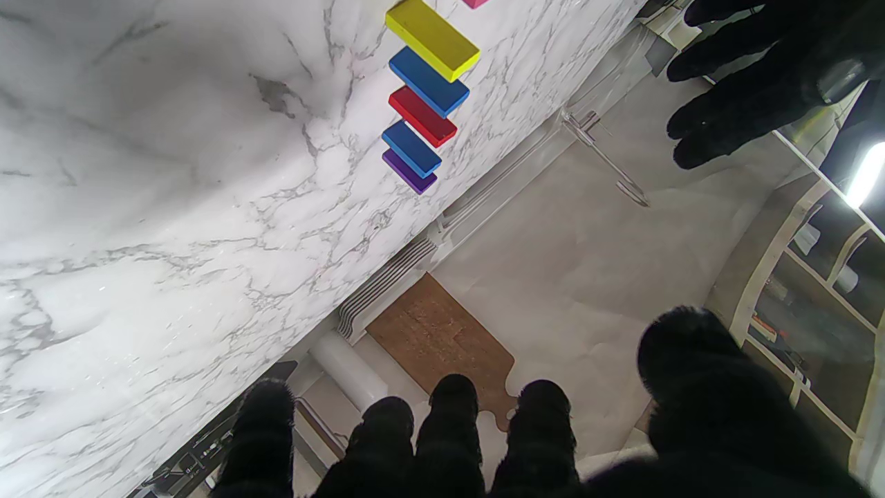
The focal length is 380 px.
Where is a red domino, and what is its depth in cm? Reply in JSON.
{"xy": [444, 132], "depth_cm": 23.4}
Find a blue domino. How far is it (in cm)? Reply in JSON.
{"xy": [444, 94], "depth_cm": 20.1}
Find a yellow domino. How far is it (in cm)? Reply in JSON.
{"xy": [446, 50], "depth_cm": 17.5}
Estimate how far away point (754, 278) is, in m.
0.784
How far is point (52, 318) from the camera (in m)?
0.154
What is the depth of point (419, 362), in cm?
73.4
